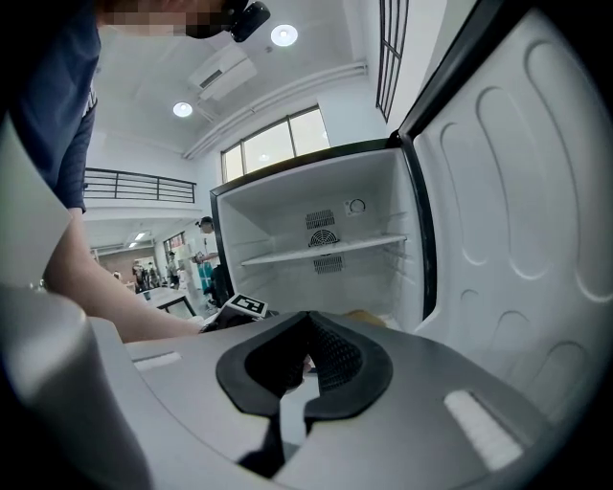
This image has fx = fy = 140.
Distance to the spot at (x=187, y=182) exceeds distance to the spot at (x=275, y=185) by how much?
3.35 m
I want to know how far the spot at (x=333, y=248) is from the camera.
0.28 m
Compared with the spot at (x=215, y=136), is the spot at (x=206, y=172) closer to the camera?
no
Distance of the spot at (x=215, y=165) from the lens?
3.69 m
Please report the distance between the lens and the spot at (x=409, y=309).
0.25 m
